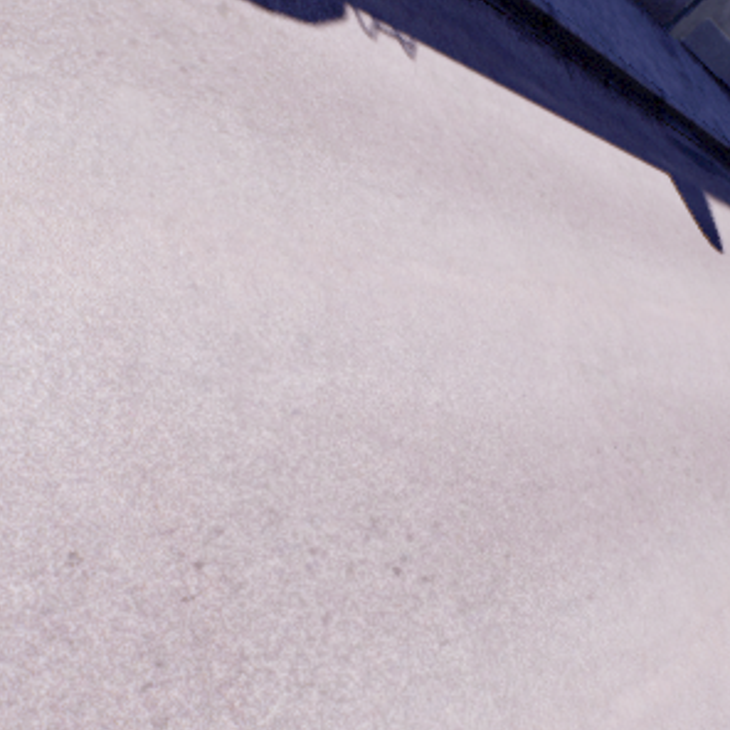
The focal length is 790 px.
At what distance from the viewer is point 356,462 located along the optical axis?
4.87 m

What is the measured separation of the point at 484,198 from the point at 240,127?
3.18 m

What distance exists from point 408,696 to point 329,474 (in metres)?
1.33

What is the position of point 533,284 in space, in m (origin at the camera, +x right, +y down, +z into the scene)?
(1.77, -0.80, 8.06)

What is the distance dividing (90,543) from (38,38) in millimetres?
3138

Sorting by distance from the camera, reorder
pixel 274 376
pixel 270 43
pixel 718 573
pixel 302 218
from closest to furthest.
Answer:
pixel 274 376 → pixel 302 218 → pixel 270 43 → pixel 718 573

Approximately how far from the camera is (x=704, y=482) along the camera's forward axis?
849 cm

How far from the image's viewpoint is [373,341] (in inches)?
223

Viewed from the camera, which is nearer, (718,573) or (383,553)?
(383,553)

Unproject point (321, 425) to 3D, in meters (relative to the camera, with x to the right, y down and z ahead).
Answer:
(-0.23, 0.39, 4.85)

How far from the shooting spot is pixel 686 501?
7.89 m

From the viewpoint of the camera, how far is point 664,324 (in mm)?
10341

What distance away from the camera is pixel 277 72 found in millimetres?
6745

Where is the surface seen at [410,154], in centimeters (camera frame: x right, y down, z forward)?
(48, -195, 766)

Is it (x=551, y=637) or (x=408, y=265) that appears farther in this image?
(x=408, y=265)

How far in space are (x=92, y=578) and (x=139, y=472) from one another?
1.93 ft

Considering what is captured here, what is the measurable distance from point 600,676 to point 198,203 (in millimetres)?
4212

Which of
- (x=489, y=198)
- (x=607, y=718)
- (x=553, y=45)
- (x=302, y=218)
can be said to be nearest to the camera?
(x=607, y=718)

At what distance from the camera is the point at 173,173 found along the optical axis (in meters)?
5.20

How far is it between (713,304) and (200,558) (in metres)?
11.2

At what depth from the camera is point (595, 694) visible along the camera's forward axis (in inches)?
205

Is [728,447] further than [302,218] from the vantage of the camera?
Yes

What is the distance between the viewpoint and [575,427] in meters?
7.06
